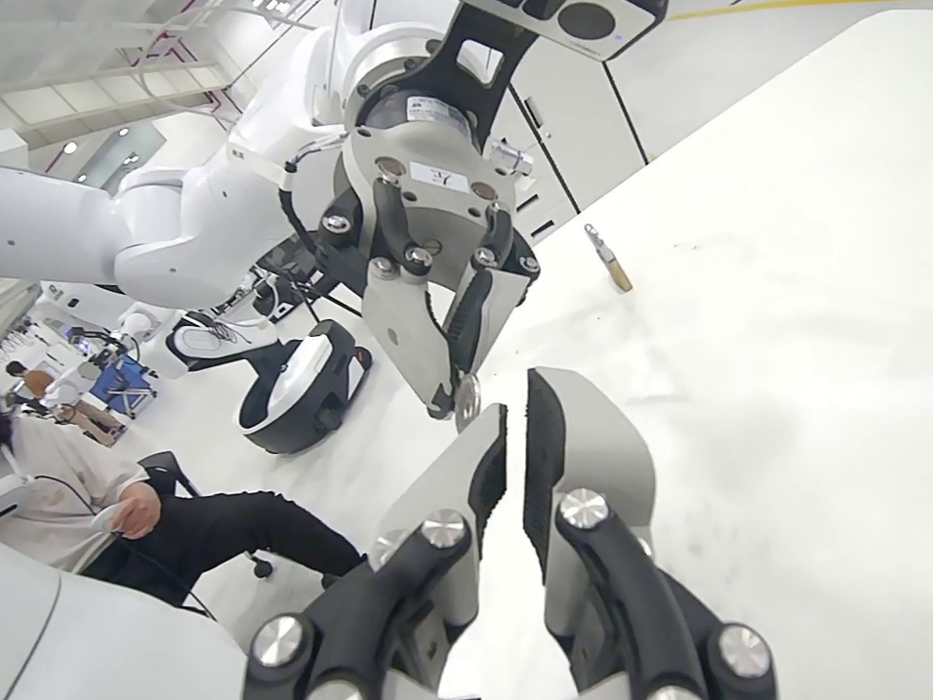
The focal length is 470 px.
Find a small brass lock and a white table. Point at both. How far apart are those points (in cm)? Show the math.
Small brass lock: at (614, 267), depth ≈ 42.0 cm
White table: at (836, 298), depth ≈ 27.9 cm
Difference in the image plane ≈ 11.4 cm
Depth difference = 42.0 − 27.9 = 14.1 cm
Straight-line distance = √(difference in the image plane² + depth difference²) = √(11.4² + 14.1²) = 18.1 cm
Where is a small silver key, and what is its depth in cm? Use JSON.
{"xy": [469, 395], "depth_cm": 14.8}
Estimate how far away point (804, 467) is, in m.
0.225
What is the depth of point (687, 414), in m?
0.290
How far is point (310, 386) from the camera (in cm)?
228.8
